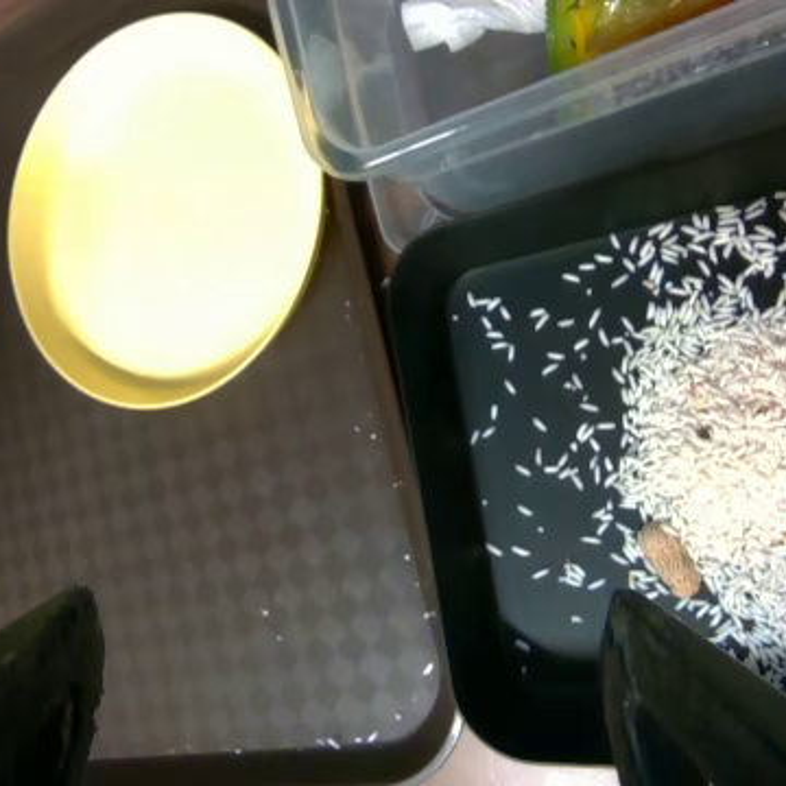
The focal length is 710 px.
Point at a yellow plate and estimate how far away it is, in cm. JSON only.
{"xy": [167, 197], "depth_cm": 35.0}
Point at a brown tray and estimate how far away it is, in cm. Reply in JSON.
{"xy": [225, 509], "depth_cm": 33.5}
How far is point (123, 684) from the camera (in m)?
0.36
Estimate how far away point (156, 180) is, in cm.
35.3
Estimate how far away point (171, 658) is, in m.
0.35
